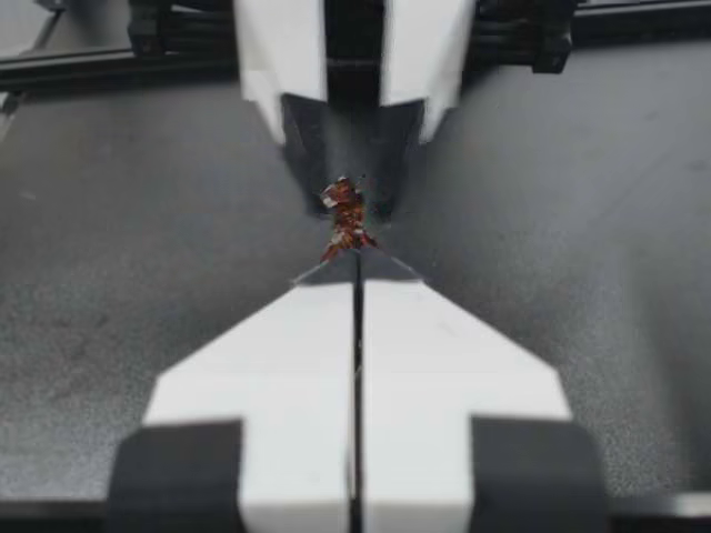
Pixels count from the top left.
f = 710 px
(1) How far into the scene is the spot at (x=23, y=433), counting from the camera in centimeters? Number only.
Solution: 37.7
(2) Ranking the spot at (x=124, y=421) and the spot at (x=79, y=133) by distance from the camera, which comes out farther?
Solution: spot at (x=79, y=133)
(3) how about the spot at (x=512, y=335), is it farther than 62 centimetres from the camera
Solution: no
